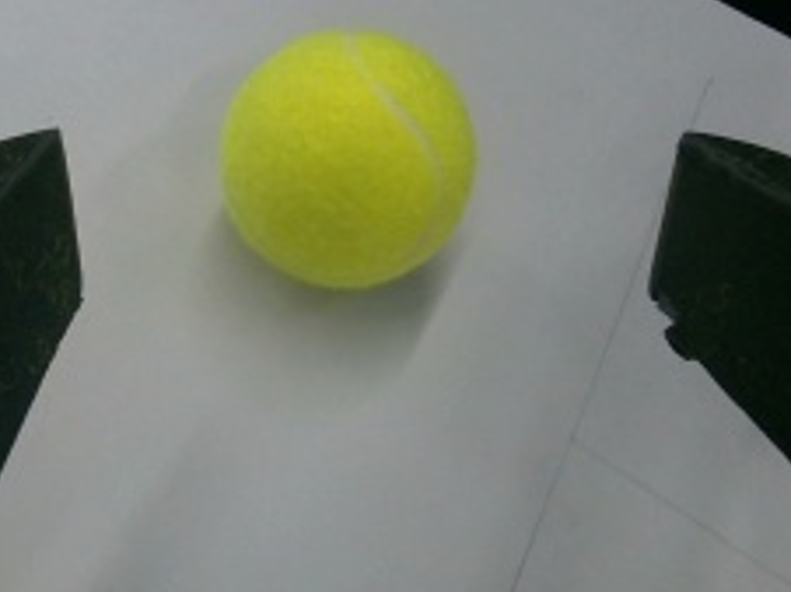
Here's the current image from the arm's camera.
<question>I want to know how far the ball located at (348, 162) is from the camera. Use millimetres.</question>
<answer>170</answer>
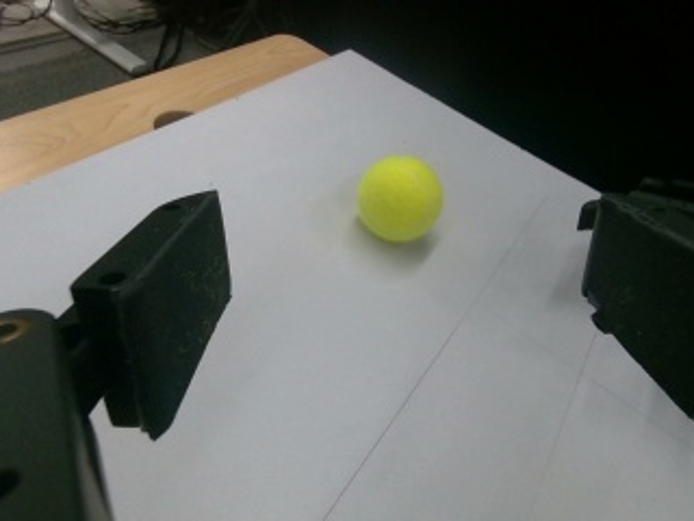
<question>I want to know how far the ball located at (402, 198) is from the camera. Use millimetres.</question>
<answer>341</answer>
